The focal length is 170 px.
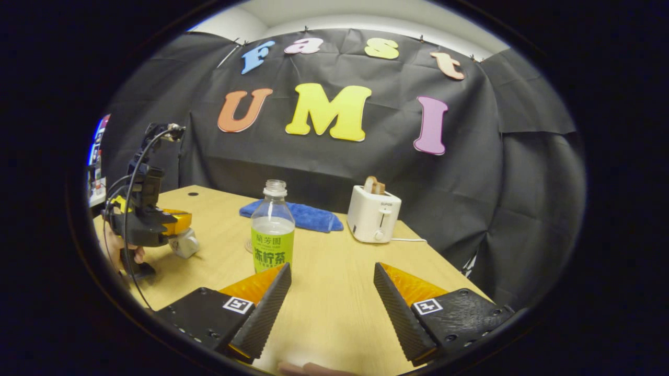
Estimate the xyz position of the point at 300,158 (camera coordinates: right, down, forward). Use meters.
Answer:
(-0.151, -0.163, 0.698)

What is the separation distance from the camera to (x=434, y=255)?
0.420 m

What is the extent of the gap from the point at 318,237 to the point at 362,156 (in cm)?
39.8

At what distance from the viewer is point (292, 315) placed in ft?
0.585

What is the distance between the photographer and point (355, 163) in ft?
2.200

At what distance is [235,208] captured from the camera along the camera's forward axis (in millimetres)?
566

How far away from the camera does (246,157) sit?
728 millimetres

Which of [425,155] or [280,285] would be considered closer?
[280,285]

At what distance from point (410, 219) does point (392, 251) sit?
287 mm

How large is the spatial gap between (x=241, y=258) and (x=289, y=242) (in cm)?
16.5

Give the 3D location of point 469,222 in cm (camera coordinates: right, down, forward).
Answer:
(61.5, 16.0, 57.9)

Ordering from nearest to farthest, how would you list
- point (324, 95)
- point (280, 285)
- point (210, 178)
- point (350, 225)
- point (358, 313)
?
point (280, 285) < point (358, 313) < point (350, 225) < point (324, 95) < point (210, 178)

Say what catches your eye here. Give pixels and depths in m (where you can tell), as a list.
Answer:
- bottle (273, 237): 0.204 m
- white teapot (187, 244)

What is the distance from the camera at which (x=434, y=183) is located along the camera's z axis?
0.614 m

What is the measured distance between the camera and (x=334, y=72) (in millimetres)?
640

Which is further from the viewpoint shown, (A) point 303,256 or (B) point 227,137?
(B) point 227,137

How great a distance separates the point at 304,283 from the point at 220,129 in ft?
3.148

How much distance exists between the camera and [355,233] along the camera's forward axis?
498 millimetres
